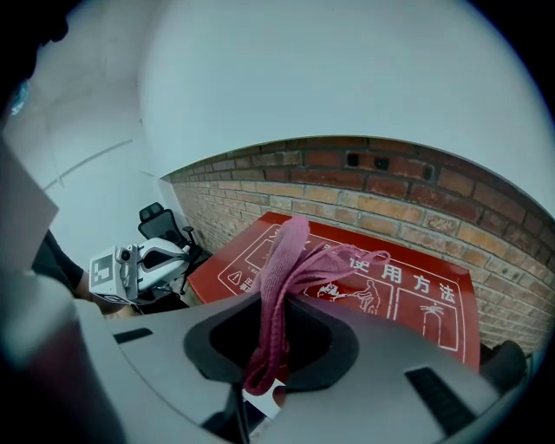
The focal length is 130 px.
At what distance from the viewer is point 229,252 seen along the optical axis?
19.3 centimetres

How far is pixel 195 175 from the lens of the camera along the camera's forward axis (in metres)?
0.951

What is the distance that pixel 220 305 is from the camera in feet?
0.243

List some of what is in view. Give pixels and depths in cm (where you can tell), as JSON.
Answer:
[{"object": "cloth", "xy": [282, 269], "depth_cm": 10.1}, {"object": "lid", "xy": [408, 291]}]

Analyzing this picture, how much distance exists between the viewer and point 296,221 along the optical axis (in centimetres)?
12.0

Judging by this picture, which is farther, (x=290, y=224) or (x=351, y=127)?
(x=351, y=127)

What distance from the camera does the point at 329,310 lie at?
69 millimetres

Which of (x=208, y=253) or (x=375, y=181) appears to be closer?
(x=375, y=181)

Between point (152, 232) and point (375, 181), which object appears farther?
point (152, 232)

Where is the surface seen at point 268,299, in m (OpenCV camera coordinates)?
(-0.004, 0.053, 0.092)

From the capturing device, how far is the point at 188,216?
180.9 centimetres

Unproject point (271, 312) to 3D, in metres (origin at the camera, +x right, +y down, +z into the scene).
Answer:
(-0.002, 0.064, 0.091)

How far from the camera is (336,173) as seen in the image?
1.137ft

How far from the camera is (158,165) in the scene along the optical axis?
1.212 metres

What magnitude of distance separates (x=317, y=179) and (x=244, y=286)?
1.243 feet

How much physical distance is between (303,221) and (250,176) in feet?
1.745

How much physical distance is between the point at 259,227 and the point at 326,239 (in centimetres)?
11.4

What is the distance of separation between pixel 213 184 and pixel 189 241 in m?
1.355
